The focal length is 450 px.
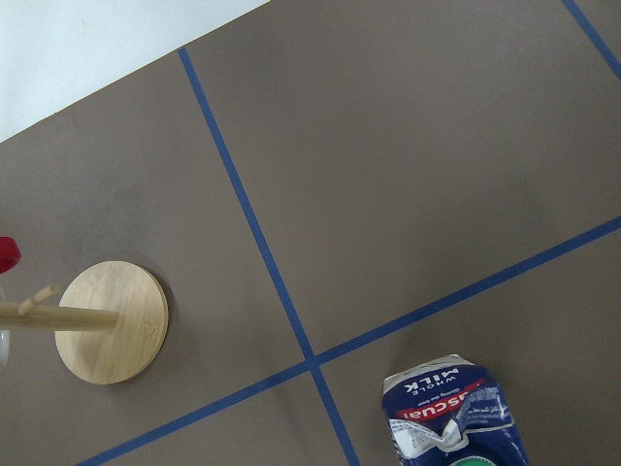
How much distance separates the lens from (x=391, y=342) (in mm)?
436

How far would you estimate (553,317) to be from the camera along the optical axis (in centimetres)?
41.5

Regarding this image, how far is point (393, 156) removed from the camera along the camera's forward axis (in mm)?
472

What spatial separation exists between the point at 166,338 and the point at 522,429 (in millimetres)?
354

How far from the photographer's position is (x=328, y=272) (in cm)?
46.0

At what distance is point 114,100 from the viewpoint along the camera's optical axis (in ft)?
1.798

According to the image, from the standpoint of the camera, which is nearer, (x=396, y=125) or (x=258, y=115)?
(x=396, y=125)

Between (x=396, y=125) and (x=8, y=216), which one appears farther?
(x=8, y=216)

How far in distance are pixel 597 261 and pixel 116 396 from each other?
49.3 centimetres

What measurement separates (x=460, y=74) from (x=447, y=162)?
0.099 m

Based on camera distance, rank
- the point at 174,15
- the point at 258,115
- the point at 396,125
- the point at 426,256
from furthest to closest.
the point at 174,15
the point at 258,115
the point at 396,125
the point at 426,256

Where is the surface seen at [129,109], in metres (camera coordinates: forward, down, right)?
(0.542, -0.152, -0.218)

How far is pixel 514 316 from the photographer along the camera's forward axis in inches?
16.57

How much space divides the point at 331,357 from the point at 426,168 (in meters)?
0.214

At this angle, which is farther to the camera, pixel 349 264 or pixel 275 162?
pixel 275 162

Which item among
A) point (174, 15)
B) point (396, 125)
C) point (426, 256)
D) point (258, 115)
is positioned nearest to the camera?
point (426, 256)

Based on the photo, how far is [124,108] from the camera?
0.543 meters

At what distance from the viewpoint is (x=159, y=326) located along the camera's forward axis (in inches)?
18.36

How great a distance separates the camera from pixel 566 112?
1.478 ft

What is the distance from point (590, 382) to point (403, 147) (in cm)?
27.9

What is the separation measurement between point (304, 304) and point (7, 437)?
1.163 ft

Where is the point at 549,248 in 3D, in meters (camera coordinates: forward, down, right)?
(0.428, 0.012, 0.226)

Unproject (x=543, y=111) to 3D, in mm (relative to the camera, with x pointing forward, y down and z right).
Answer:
(455, -126, 235)
